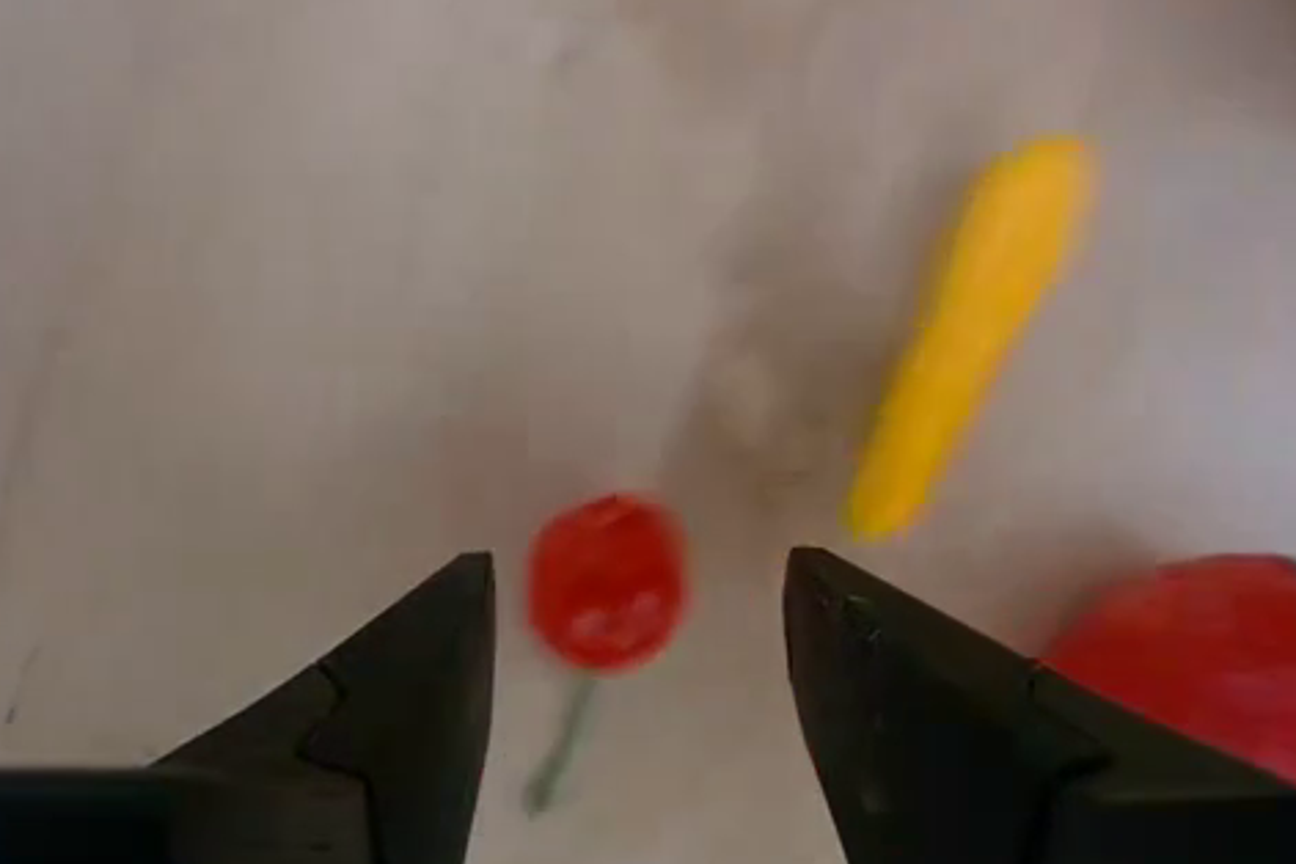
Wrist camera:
Tell me the distance between the camera and the yellow pepper at (969, 331). In inches, please. Roughly is fine. Leave out the unit. 5
Tell me the distance between the camera and the small red cherry at (606, 584). In inches, please. Roughly is fine. Leave out the unit. 4
Tell me the distance between the camera and the red strawberry at (1242, 672). In inches, please. Roughly is fine. Leave out the unit. 4
